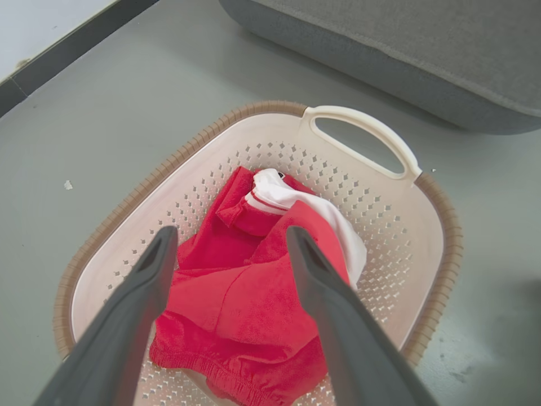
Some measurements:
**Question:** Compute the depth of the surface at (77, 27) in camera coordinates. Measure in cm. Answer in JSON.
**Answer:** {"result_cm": 47.9}

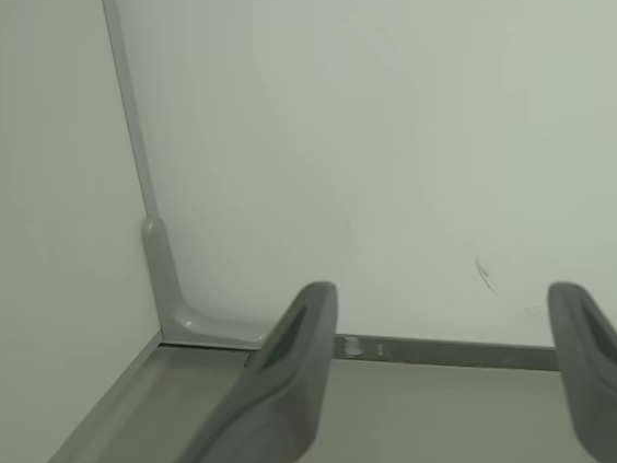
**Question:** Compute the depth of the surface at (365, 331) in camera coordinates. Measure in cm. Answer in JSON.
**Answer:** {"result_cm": 86.7}

